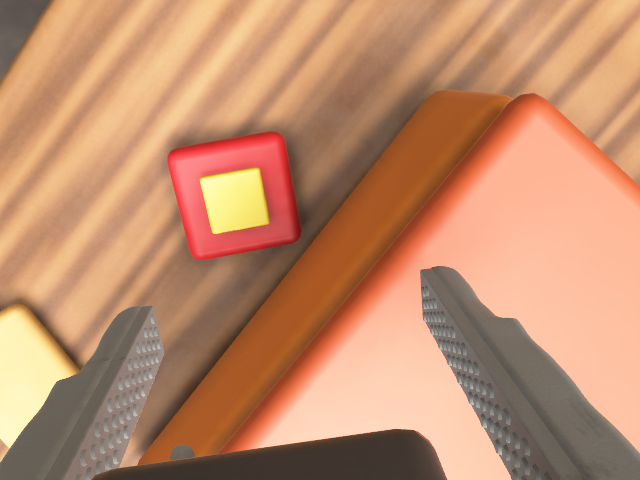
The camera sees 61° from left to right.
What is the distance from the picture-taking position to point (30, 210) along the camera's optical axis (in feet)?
0.913

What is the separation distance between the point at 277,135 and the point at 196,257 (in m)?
0.076

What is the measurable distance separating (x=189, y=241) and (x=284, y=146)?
0.226 ft

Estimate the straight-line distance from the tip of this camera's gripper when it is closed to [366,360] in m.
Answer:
0.044

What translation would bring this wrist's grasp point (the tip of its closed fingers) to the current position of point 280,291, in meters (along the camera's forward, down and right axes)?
(0.112, 0.005, -0.011)

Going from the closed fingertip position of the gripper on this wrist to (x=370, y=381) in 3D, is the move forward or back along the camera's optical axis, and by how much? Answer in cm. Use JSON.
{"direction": "forward", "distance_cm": 3.1}

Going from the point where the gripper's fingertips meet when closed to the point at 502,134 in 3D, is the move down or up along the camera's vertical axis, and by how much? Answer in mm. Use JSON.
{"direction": "up", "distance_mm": 56}

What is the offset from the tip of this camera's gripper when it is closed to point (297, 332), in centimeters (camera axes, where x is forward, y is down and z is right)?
(5.6, 1.6, 0.0)

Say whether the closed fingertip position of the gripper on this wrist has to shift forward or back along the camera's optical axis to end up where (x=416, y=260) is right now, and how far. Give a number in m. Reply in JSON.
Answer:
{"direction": "forward", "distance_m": 0.019}

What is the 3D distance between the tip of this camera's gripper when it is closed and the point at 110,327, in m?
0.052

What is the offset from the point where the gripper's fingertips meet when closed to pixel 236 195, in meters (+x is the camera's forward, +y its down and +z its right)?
(0.102, -0.044, -0.032)

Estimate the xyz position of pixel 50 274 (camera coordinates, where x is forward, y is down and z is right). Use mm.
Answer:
(289, 18, -143)

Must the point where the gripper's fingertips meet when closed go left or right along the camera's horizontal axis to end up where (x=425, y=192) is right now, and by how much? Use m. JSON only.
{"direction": "right", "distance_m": 0.049}

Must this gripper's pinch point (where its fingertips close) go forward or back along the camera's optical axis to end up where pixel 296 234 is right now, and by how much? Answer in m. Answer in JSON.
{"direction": "forward", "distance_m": 0.116}

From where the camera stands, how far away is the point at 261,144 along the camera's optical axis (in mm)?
267

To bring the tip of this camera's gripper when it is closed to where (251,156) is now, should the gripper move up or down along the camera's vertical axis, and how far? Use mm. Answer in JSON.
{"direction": "up", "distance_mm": 63}

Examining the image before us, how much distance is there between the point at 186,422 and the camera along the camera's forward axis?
0.278m

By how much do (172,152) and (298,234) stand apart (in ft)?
0.247

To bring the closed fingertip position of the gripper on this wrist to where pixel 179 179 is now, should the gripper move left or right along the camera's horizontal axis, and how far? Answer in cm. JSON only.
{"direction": "left", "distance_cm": 6.1}

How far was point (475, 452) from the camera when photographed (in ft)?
0.694
